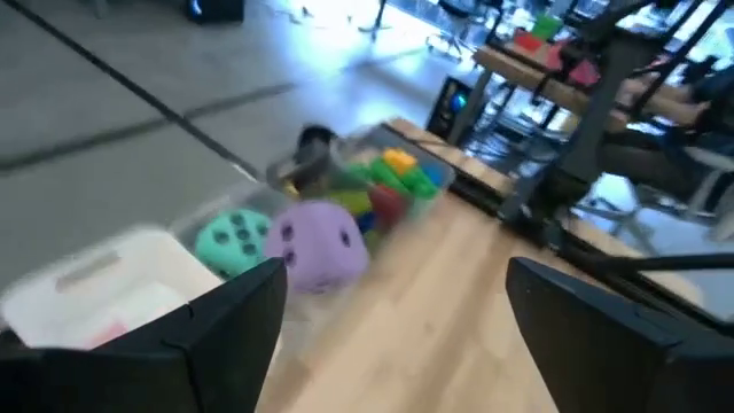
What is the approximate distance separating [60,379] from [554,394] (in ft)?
0.305

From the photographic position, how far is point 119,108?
204.9 cm

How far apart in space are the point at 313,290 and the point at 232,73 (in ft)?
8.944

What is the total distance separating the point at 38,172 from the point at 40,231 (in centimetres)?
35.2

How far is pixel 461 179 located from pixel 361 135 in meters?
0.224

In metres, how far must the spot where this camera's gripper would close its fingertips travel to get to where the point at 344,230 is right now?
0.264

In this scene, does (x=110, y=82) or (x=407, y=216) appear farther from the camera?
(x=110, y=82)

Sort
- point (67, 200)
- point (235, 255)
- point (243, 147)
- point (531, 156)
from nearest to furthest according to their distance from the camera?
point (235, 255), point (67, 200), point (243, 147), point (531, 156)

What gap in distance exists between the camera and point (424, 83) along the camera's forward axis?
11.847 feet

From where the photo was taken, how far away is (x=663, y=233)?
2303mm

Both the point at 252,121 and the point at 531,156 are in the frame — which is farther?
the point at 531,156

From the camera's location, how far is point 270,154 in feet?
6.828

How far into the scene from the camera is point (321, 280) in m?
0.349

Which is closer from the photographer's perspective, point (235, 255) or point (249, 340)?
point (249, 340)

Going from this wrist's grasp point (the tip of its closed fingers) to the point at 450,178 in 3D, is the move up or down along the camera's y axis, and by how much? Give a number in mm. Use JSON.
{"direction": "up", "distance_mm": 74}

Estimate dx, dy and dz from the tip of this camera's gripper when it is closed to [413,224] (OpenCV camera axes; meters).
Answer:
(0.065, 0.005, 0.526)

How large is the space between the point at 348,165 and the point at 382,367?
328mm

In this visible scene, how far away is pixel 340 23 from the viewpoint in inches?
168.91

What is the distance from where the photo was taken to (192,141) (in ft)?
6.555

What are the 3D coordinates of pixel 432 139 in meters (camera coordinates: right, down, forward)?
(0.151, -0.168, 0.882)

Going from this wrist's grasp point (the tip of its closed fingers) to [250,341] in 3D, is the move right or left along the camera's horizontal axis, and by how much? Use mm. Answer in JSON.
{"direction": "left", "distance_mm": 36}

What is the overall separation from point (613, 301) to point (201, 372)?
81 mm

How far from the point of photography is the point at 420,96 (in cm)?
331.9

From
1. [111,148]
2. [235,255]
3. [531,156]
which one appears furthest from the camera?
[531,156]

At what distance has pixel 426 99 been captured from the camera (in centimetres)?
332.8

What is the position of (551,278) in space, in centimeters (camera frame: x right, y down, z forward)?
(4.4, 1.6, 8.9)

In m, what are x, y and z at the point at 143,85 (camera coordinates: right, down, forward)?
(-1.394, -0.771, 2.277)
